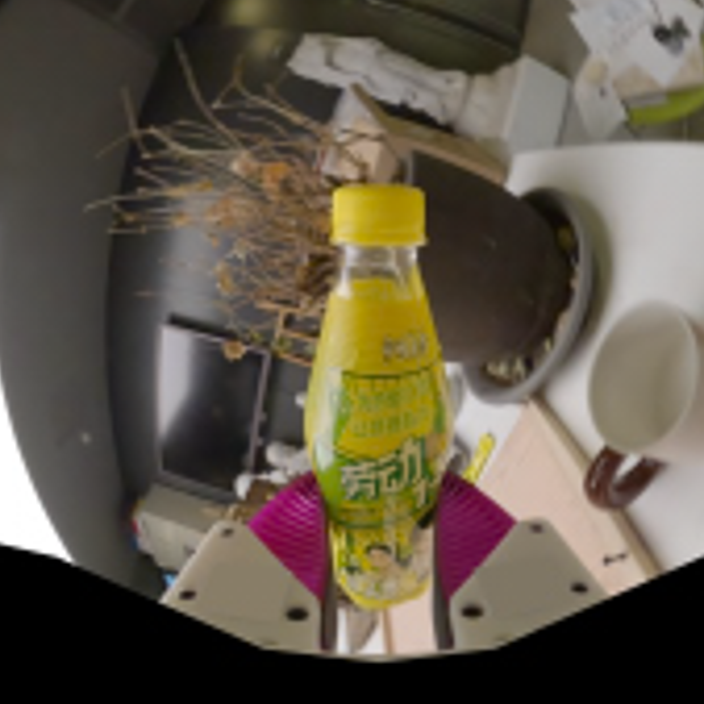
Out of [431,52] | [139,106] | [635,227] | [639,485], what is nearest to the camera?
[639,485]

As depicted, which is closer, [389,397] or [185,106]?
[389,397]

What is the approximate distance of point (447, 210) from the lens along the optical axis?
0.292 metres

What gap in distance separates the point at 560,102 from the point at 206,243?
2446mm

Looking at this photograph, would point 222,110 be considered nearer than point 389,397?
No

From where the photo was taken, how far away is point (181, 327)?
250.9 centimetres

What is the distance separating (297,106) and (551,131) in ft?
5.360

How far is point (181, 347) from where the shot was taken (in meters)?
2.549

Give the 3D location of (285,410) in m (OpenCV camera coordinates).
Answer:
(-0.532, 0.464, 2.846)

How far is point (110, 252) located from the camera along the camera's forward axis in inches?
92.35

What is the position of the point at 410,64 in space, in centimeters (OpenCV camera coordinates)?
(29.9, -163.2, 157.4)

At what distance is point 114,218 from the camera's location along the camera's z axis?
2.254m

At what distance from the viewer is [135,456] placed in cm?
307.7

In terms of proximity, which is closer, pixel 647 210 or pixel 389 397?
pixel 389 397

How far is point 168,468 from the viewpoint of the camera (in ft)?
9.876

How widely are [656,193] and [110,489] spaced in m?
4.255

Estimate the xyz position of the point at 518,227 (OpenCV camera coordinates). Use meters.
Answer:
(0.159, -0.120, 0.310)

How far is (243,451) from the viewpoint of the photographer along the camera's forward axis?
292.1 centimetres

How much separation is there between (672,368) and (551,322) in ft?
0.533

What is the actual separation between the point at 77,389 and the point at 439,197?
3.060m

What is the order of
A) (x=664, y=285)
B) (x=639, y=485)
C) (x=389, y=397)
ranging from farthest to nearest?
1. (x=664, y=285)
2. (x=639, y=485)
3. (x=389, y=397)

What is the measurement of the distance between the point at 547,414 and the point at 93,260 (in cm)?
292.3

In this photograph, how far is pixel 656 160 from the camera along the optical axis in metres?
0.210
